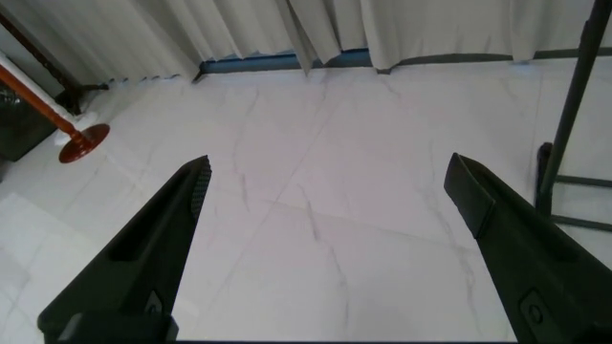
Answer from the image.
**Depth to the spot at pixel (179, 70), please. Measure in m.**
about 2.201 metres

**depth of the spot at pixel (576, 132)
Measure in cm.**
about 98.2 centimetres

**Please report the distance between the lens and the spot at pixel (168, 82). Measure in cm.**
about 243.6 centimetres

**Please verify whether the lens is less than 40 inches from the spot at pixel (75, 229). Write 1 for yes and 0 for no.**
0

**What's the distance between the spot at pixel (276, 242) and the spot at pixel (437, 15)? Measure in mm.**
about 1178 millimetres

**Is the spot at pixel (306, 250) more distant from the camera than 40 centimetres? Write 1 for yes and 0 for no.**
1

